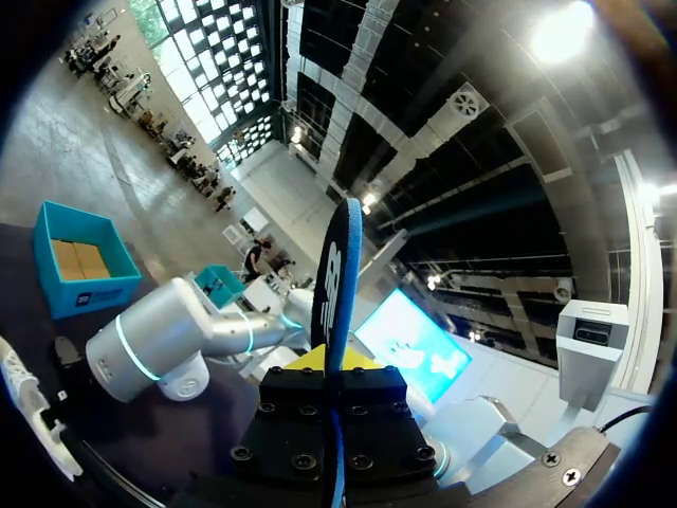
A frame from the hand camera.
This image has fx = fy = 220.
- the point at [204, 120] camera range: 18.5 ft
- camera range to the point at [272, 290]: 12.9 ft
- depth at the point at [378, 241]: 28.1 ft
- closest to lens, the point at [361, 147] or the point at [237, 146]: the point at [361, 147]
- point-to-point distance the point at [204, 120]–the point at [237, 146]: 6.4 ft
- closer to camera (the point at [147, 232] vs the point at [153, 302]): the point at [153, 302]
